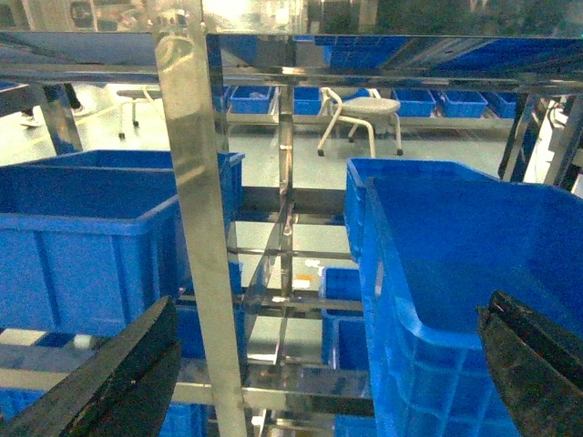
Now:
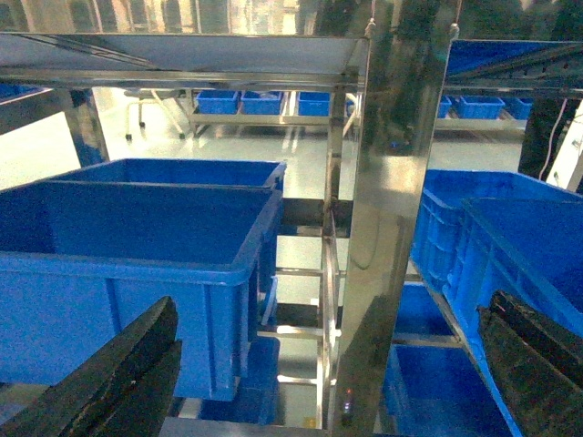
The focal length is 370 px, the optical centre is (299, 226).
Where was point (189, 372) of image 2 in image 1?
[108, 313]
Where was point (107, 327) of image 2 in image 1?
[40, 276]
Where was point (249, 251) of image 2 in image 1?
[156, 212]
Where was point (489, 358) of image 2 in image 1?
on the gripper
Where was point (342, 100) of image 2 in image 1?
[289, 94]
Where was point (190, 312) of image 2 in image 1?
[104, 260]
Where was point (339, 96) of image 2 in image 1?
[286, 91]
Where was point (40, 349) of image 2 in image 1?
out of view
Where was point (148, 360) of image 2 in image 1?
on the gripper
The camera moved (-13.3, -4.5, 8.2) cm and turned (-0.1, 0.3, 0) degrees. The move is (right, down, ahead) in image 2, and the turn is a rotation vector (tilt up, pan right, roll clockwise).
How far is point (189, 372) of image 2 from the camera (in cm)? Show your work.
Match in image 1: (108, 313)
Lens distortion: small
Without the rotation = (108, 313) rotated by (0.1, -0.3, 0) degrees = (106, 313)
Shift in x = 106 − 189 = -83 px
Pixels from centre = 106 − 299 = -193 px
Depth = (focal length × move right − pixels from centre × move ahead) / shift = (370 × (-13.3) − (-193) × 8.2) / (-83) = (-4921 − (-1582.6)) / (-83) = -3338.4 / (-83) = 40.2 cm
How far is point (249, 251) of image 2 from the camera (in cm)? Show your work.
Match in image 1: (156, 212)
Lens distortion: small
Without the rotation = (156, 212) rotated by (0.1, -0.3, 0) degrees = (154, 211)
Shift in x = 154 − 249 = -95 px
Pixels from centre = 154 − 299 = -145 px
Depth = (focal length × move right − pixels from centre × move ahead) / shift = (370 × (-13.3) − (-145) × 8.2) / (-95) = (-4921 − (-1189)) / (-95) = -3732 / (-95) = 39.3 cm
